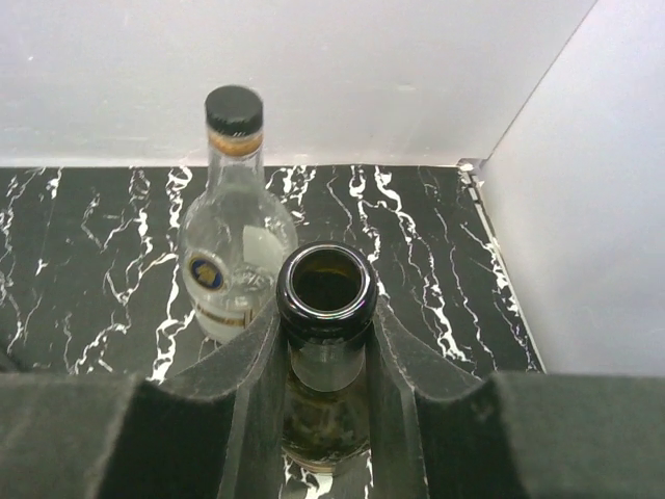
Point to a held bottle, then give the depth in cm. (Use "absent" if it's out of view.)
=> column 235, row 250, 26.7 centimetres
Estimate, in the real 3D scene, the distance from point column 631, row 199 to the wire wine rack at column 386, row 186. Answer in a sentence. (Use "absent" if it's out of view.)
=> absent
Depth reading at point column 163, row 132? Tell me briefly.
=> 46.1 centimetres or so.
